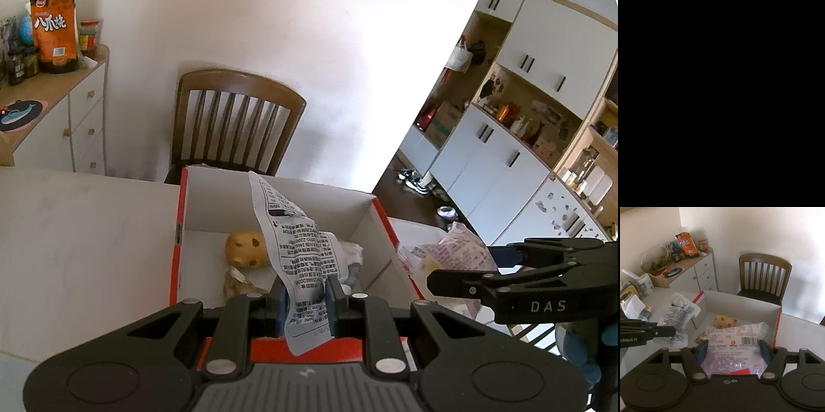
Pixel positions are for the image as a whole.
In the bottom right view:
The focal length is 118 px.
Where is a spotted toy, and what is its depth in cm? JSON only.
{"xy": [725, 323], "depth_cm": 39.4}
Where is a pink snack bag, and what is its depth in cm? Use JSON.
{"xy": [734, 348], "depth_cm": 11.9}
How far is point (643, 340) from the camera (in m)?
0.123
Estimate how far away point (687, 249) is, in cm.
85.6
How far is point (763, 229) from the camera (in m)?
0.739
